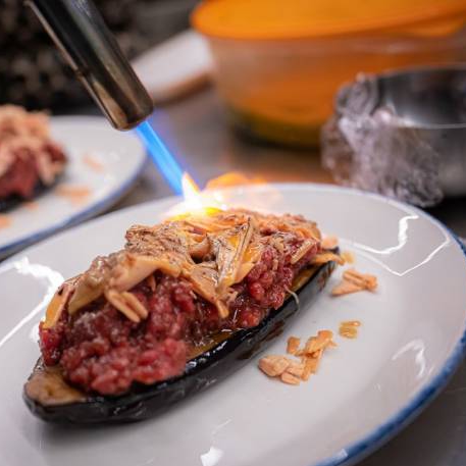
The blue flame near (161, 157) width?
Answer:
1.0 centimeters
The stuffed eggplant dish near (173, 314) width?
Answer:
8.1 centimeters
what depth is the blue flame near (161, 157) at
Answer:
52.3 centimeters
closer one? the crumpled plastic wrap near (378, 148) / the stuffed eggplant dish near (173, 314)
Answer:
The stuffed eggplant dish
